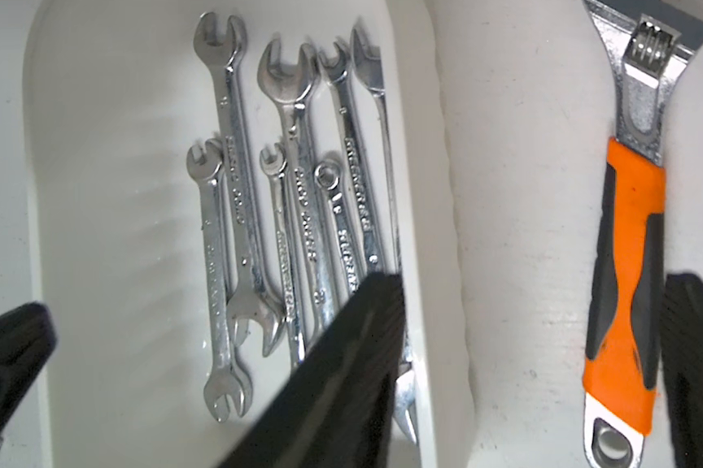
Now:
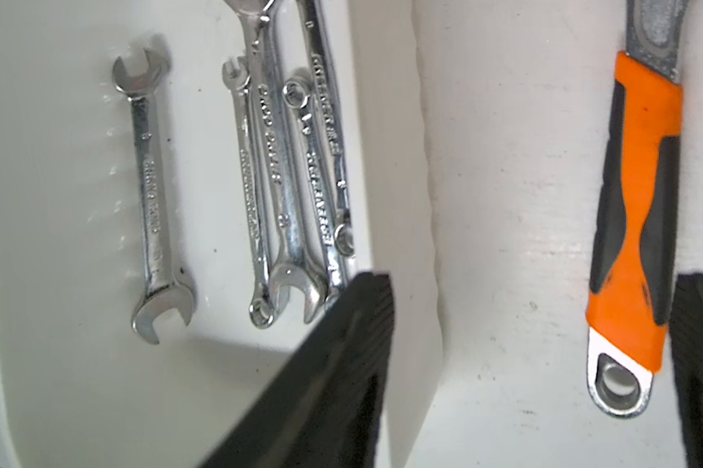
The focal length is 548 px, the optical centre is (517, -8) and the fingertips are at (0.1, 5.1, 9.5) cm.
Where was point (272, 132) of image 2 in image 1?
[307, 212]
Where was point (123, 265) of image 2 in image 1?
[176, 345]
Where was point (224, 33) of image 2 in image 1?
[263, 122]
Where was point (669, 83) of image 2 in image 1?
[653, 166]
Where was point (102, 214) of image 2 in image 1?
[155, 296]
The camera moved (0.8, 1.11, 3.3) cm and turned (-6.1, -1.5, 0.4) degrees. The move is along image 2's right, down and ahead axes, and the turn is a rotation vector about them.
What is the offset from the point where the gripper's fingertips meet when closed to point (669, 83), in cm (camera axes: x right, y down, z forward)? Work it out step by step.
Match in image 1: (653, 166)
Lens distortion: small, but non-square pixels can throw off triangulation
Depth ≈ 18.2 cm
Right of the camera ≈ 5.0 cm
Down from the camera ≈ 2.8 cm
Offset = (right, down, depth) - fingertips = (5.0, 2.8, 18.2) - (0.1, 5.1, 9.5) = (4.9, -2.3, 8.7) cm
If I closed now, would that point be between the fingertips? no
